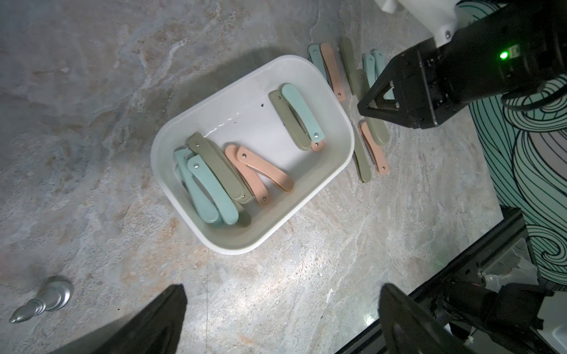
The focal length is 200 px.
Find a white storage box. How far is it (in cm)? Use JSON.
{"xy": [231, 118], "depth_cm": 29.2}
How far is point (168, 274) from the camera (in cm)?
25.7
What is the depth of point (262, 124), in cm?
30.8
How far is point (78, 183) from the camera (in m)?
0.236
